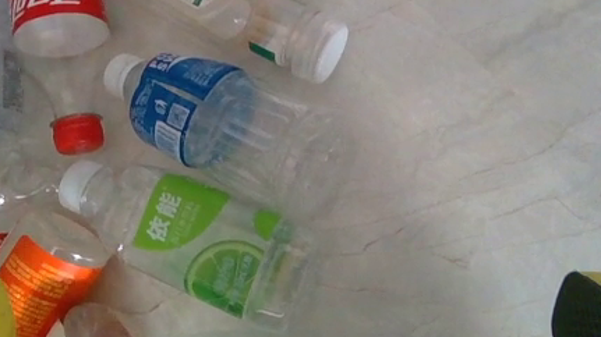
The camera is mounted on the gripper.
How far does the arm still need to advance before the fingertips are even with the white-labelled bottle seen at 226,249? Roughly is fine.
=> 15 cm
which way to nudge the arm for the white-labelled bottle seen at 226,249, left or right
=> Left
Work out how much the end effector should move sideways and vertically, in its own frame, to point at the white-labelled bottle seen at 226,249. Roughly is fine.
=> Left 3 cm, then down 12 cm
